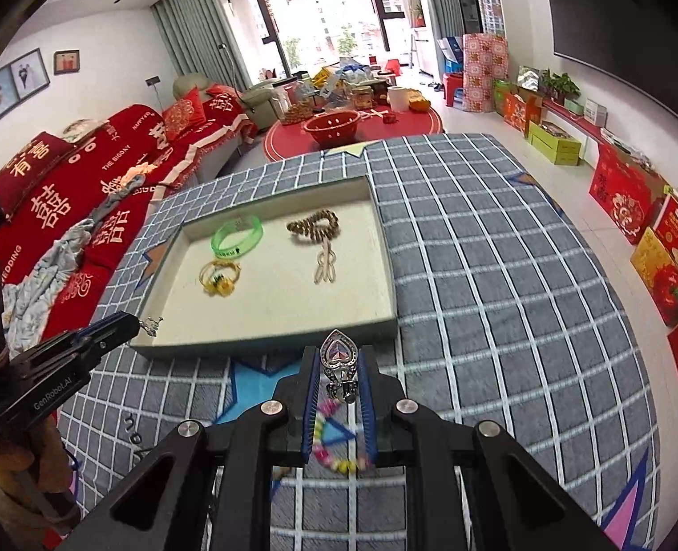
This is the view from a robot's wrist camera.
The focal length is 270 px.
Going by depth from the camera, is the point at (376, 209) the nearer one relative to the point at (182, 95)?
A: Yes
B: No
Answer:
A
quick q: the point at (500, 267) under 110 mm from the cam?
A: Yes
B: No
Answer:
B
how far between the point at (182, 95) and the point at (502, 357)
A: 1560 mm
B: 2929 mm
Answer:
B
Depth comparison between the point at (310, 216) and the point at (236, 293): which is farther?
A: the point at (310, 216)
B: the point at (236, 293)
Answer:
A
